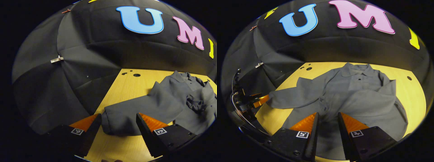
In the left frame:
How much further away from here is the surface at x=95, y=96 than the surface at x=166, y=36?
0.390 metres
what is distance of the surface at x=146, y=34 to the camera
0.334 metres
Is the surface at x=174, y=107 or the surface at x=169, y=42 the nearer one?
the surface at x=174, y=107
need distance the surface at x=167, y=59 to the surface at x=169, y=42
0.174 metres
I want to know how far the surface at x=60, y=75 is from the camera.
0.446 metres
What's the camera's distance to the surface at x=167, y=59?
0.415 metres
